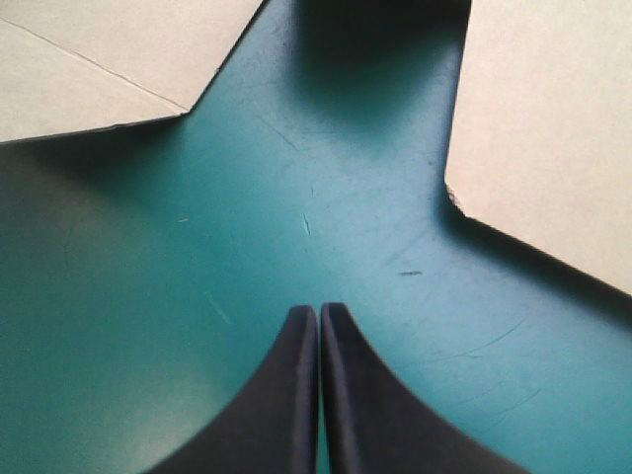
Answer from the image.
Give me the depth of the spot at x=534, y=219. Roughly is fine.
22 cm
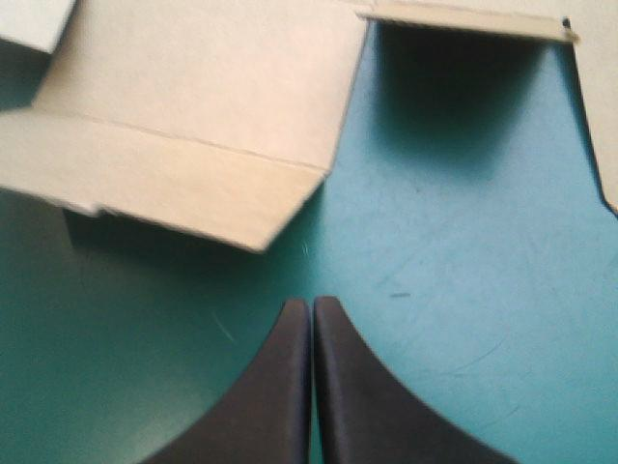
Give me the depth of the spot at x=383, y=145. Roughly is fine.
26 cm
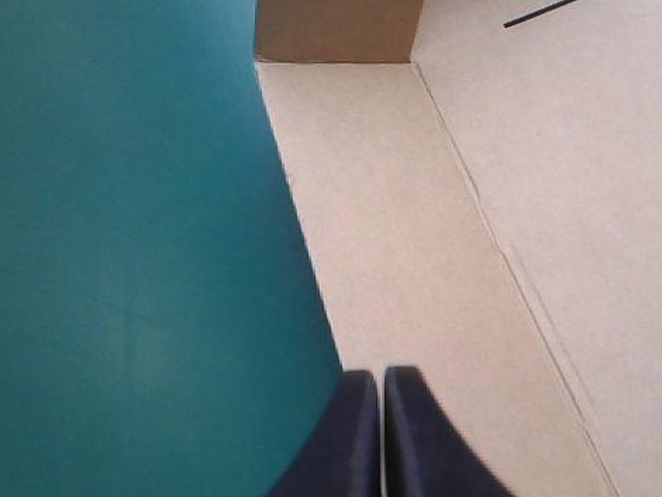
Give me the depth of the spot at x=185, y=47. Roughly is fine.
47 cm
